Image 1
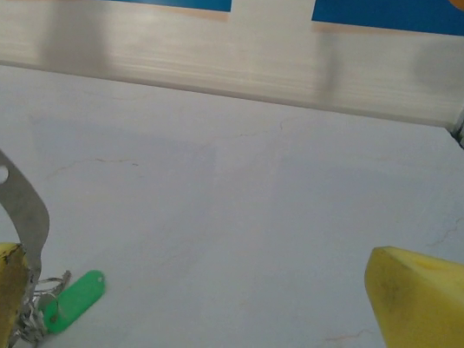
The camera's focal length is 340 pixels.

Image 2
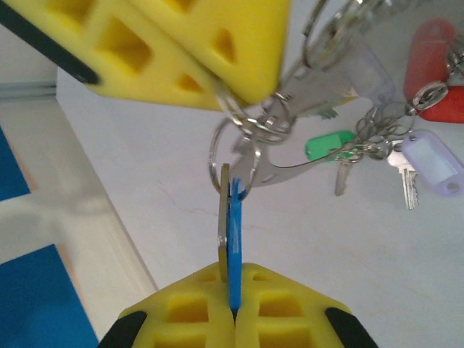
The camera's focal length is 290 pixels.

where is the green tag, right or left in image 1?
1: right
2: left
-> 2
